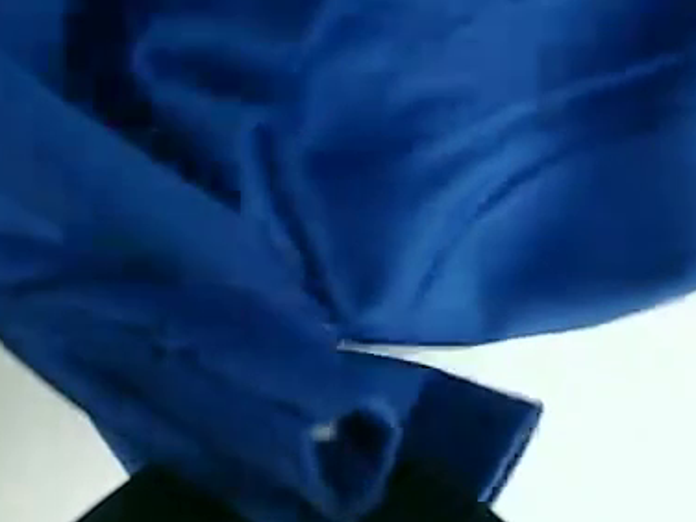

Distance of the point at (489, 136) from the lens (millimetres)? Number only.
147
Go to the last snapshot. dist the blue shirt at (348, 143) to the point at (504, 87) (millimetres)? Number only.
28
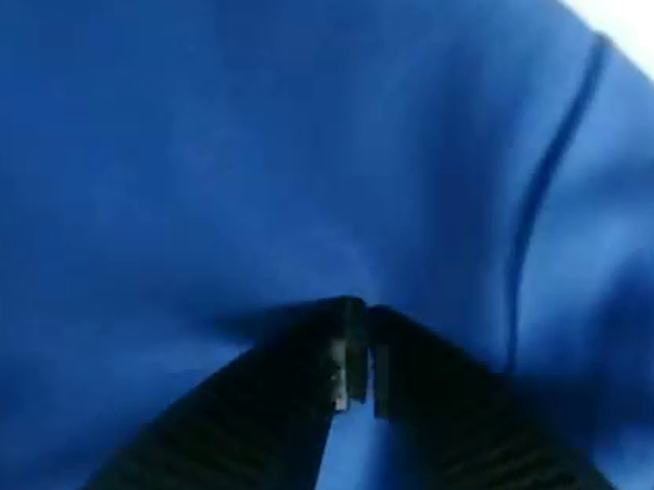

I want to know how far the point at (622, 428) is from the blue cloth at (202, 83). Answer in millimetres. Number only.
93
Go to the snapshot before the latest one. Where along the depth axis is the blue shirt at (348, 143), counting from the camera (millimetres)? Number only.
147
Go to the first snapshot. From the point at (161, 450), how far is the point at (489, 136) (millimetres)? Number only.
76
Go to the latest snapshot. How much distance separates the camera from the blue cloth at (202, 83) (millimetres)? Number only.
117
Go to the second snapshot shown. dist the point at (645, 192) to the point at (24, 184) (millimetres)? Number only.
102
